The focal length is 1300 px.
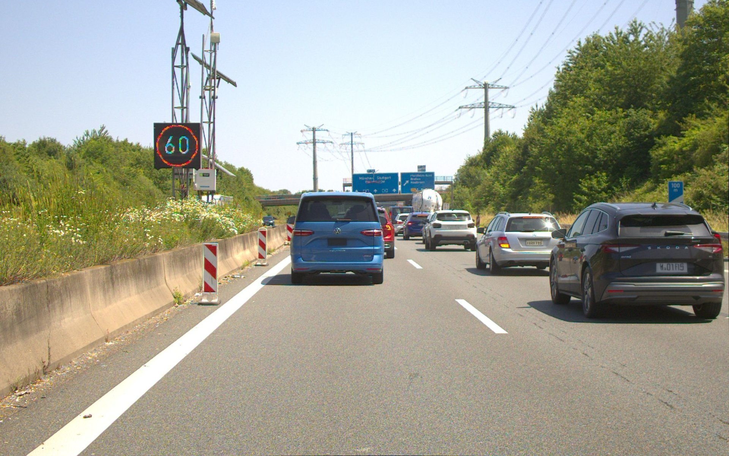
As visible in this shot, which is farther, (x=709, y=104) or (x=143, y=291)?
(x=709, y=104)

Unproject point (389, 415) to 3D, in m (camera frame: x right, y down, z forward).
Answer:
(0.21, 1.43, 9.71)

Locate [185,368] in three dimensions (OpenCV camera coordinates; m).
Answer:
(-1.70, 1.38, 12.46)

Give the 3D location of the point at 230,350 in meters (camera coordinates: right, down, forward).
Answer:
(-1.41, 1.35, 13.98)

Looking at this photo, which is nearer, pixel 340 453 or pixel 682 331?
pixel 340 453

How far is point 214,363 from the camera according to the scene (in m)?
12.7

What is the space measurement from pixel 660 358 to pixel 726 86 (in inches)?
2671

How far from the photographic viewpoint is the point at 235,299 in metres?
21.5

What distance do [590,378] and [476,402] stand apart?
1823 mm

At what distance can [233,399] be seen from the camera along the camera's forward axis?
10.4 m

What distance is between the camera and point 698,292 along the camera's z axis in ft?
55.5

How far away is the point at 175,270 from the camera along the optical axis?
20.6 metres

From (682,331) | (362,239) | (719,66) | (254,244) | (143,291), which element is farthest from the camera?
(719,66)

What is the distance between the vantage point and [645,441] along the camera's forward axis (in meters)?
8.64

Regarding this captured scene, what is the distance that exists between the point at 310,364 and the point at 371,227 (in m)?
12.9

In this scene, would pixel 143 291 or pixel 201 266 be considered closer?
pixel 143 291

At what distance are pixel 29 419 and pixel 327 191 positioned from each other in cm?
1731

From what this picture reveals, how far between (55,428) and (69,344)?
3.57 m

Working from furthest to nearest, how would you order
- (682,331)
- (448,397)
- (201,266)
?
(201,266) > (682,331) > (448,397)

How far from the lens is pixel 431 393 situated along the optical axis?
35.4ft

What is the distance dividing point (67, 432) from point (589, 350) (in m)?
6.88

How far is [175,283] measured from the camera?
20.3m

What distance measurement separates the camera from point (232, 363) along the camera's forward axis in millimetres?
12747
